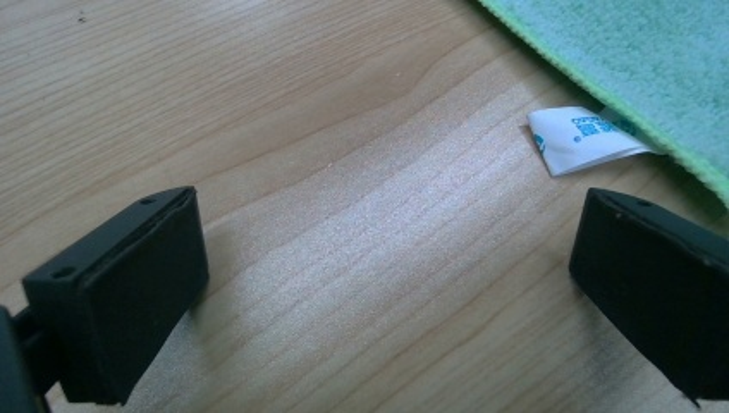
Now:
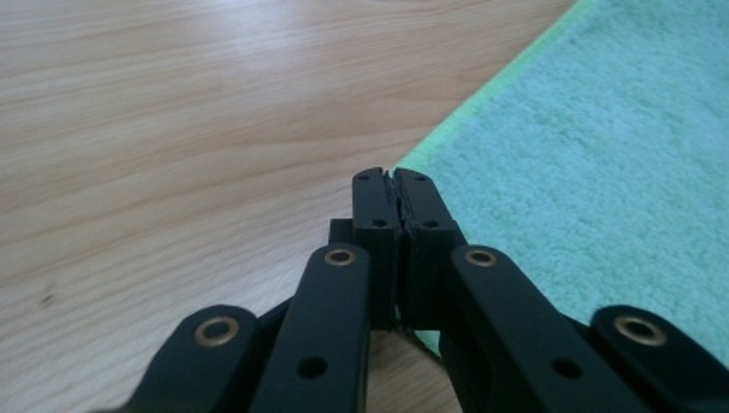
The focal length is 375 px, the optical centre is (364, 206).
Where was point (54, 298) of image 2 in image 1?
[84, 21]
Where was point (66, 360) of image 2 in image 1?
[99, 51]
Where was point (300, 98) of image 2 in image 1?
out of view
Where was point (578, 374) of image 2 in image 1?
on the gripper
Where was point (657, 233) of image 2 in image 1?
out of view
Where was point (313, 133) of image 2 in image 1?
out of view
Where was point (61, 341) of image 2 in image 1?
[93, 42]
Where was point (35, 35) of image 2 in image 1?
out of view
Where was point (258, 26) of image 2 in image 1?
out of view
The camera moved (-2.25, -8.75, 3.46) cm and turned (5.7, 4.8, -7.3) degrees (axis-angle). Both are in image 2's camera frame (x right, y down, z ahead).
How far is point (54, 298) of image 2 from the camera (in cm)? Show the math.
Match in image 1: (84, 21)
Lens distortion: small
With the camera's turn undone = (84, 21) rotated by (-5.7, -4.8, 7.3) degrees = (72, 19)
Disparity in y = 19 - 298 = -279 px
Pixels from centre = 19 - 206 = -187 px
Depth = (focal length * move down - pixels from centre * move ahead) / disparity = (375 * (-8.75) - (-187) * 3.46) / (-279) = (-3281.25 - (-647.02)) / (-279) = -2634.23 / (-279) = 9.4 cm
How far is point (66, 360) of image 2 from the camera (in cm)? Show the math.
Match in image 1: (99, 51)
Lens distortion: small
With the camera's turn undone = (99, 51) rotated by (-5.7, -4.8, 7.3) degrees = (82, 50)
Disparity in y = 50 - 360 = -310 px
Pixels from centre = 50 - 206 = -156 px
Depth = (focal length * move down - pixels from centre * move ahead) / disparity = (375 * (-8.75) - (-156) * 3.46) / (-310) = (-3281.25 - (-539.76)) / (-310) = -2741.49 / (-310) = 8.8 cm
